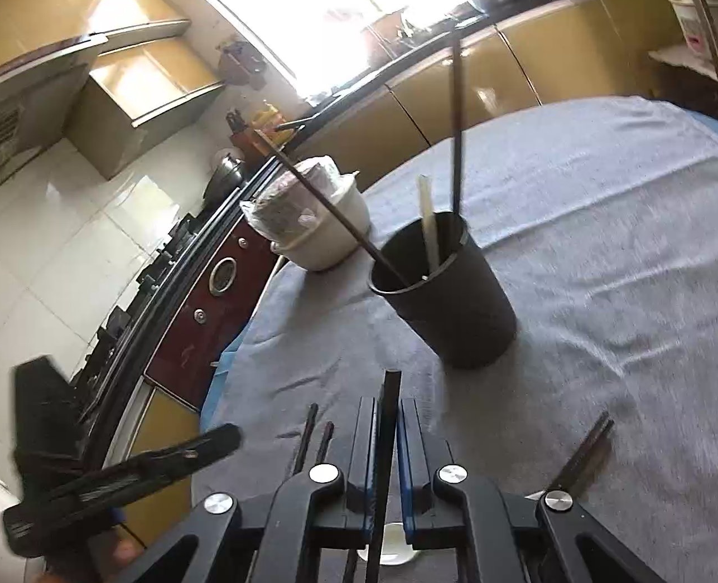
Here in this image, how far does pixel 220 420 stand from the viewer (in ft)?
1.550

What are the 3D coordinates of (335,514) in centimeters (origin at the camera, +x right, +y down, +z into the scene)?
(-0.6, 5.1, 6.7)

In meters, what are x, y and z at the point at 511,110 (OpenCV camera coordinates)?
(0.496, -0.622, 0.957)

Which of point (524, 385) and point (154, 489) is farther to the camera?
point (524, 385)

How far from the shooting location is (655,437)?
12.8 centimetres

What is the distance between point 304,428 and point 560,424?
24.8 cm

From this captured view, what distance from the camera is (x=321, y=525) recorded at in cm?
6.3

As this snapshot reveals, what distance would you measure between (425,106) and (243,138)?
988 millimetres

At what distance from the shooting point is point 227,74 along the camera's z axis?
1.433 meters

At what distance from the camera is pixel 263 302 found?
2.171ft

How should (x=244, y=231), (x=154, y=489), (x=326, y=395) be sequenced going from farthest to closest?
1. (x=244, y=231)
2. (x=326, y=395)
3. (x=154, y=489)

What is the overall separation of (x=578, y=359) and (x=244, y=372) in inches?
18.58

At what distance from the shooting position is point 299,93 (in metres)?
1.525

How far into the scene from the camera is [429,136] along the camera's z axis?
107.7 centimetres

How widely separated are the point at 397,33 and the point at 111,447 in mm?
1666

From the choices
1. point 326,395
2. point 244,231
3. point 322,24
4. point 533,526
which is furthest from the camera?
point 322,24

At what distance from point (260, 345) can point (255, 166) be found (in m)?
1.339

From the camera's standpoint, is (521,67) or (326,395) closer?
(326,395)

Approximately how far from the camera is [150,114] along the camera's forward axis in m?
1.000

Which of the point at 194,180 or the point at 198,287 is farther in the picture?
the point at 194,180

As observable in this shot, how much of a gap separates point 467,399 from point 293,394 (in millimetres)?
227

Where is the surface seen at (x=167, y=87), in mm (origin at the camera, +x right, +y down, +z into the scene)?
(-828, -881, 1107)

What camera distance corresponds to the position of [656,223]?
210 mm
